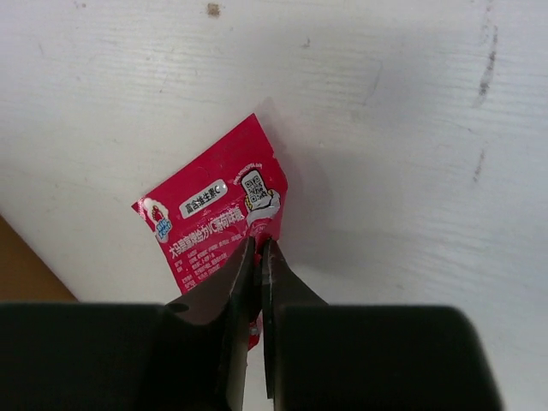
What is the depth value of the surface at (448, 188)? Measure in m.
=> around 0.138 metres
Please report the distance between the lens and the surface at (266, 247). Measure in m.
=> around 0.141 metres
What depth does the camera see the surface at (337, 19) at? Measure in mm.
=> around 131 millimetres
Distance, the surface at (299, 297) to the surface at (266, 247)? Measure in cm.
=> around 5.8 centimetres
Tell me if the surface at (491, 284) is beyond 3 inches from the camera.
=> yep
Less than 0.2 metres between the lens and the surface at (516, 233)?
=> yep
